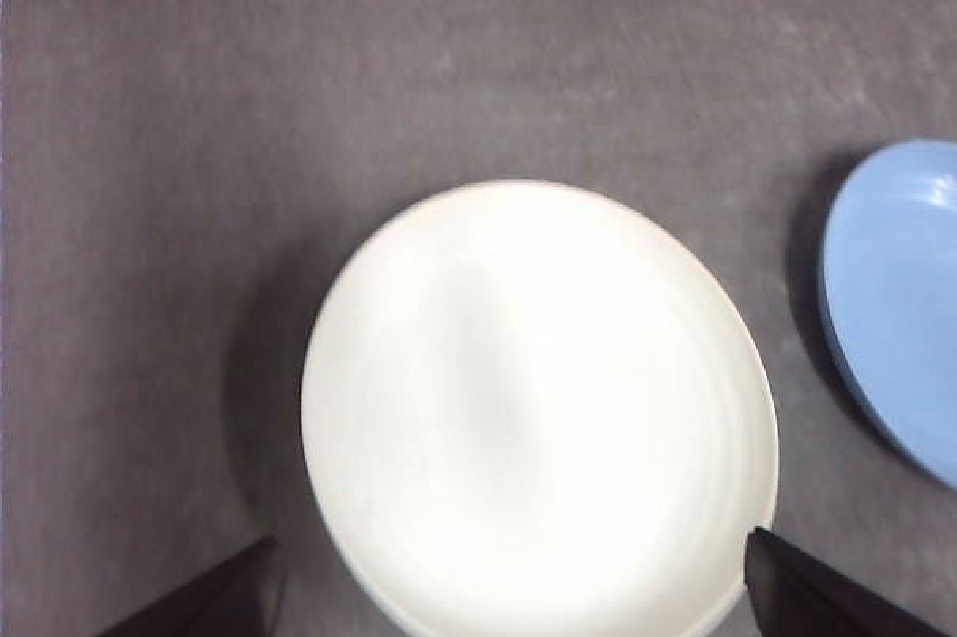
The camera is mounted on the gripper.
forward gap from the fingertips along the tool axis to the white plate at (538, 429): 7.1 inches
the blue plate at (926, 315) left-right offset from the gripper axis: right by 8.7 inches
side shift to align with the white plate at (538, 429): right by 0.3 inches
